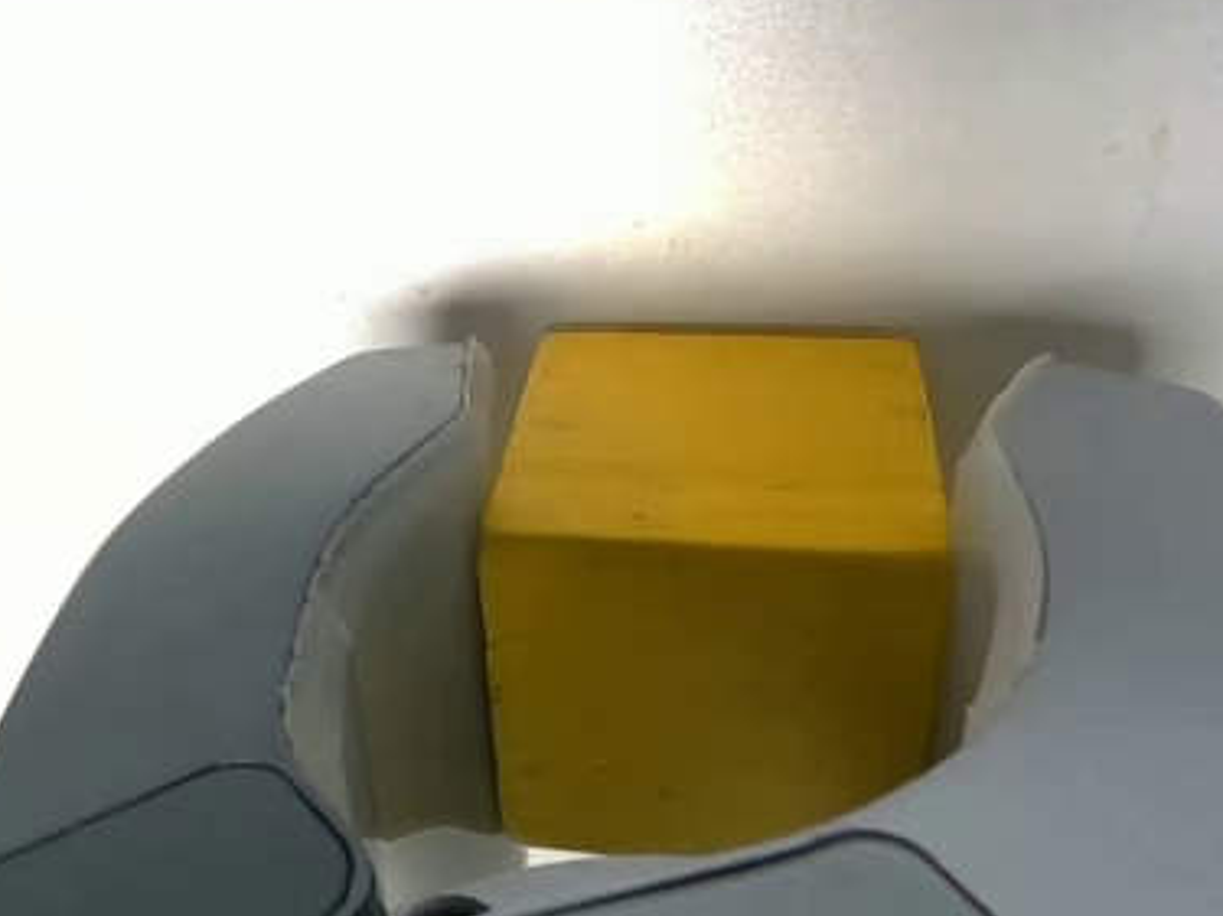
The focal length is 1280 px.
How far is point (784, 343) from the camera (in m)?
0.137
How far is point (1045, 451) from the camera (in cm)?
9.1
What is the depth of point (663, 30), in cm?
12.7
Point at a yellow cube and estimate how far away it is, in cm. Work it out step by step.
Location: (715, 568)
Edge pixels: (484, 591), (947, 591)
Apparent size = 947 − 484 = 463 px
True size ≈ 3.9 cm
Distance from the camera = focal length × true size ÷ apparent size = 1280 × 3.9 ÷ 463 = 10.8 cm
